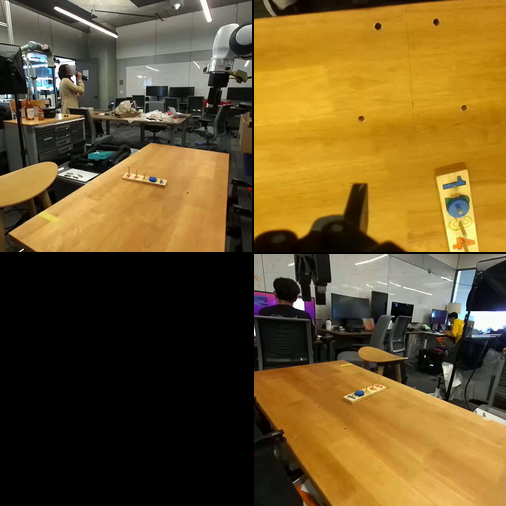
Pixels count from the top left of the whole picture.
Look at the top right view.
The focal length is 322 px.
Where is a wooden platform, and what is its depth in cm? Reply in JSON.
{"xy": [454, 233], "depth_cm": 59.1}
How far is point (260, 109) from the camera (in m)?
0.48
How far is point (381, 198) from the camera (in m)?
0.55
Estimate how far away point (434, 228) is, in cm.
58.7
